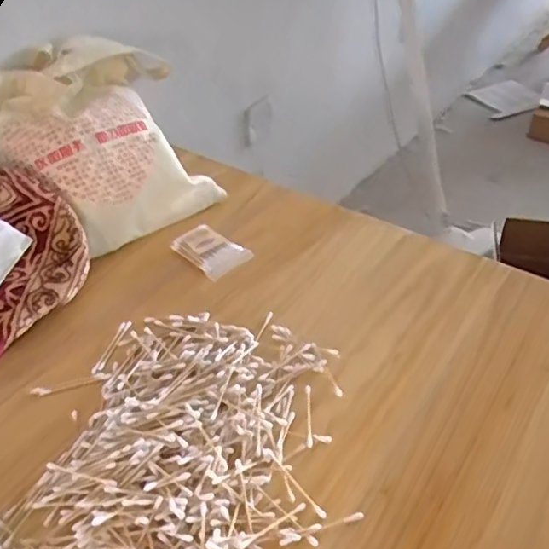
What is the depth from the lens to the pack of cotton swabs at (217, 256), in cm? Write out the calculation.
Edge pixels: (171, 244), (253, 256)
Physical size across the view ≈ 10.4 cm
Apparent size = √((253 − 171)² + (256 − 244)²) = 83 px
Focal length ≈ 600 px
Distance = focal length × physical size / apparent size = 600 × 10.4 / 83 = 75.2 cm
